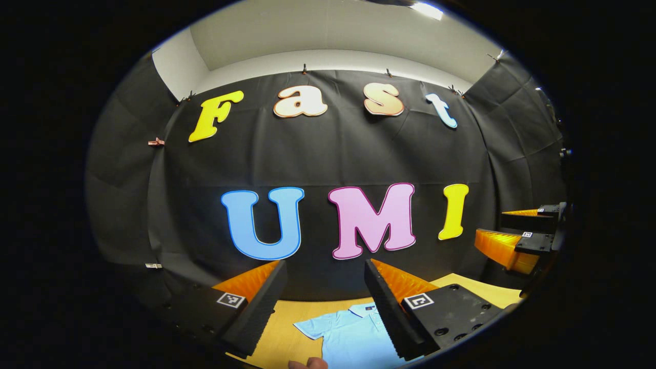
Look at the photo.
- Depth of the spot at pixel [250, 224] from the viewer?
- 577 mm
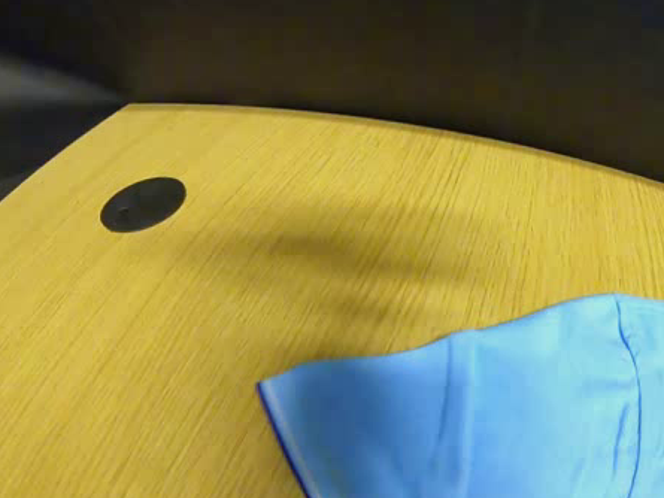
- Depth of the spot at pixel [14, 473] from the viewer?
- 142 mm
